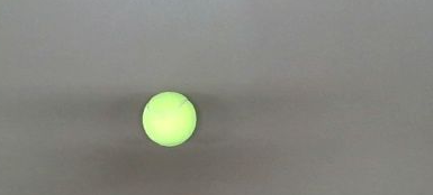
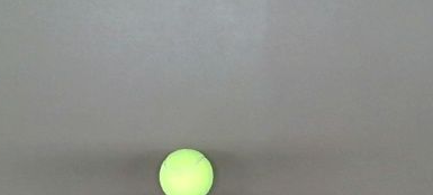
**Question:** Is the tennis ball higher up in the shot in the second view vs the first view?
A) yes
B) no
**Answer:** B) no

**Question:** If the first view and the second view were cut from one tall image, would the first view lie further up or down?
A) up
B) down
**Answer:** B) down

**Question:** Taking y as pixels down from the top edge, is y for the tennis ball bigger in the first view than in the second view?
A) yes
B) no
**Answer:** B) no

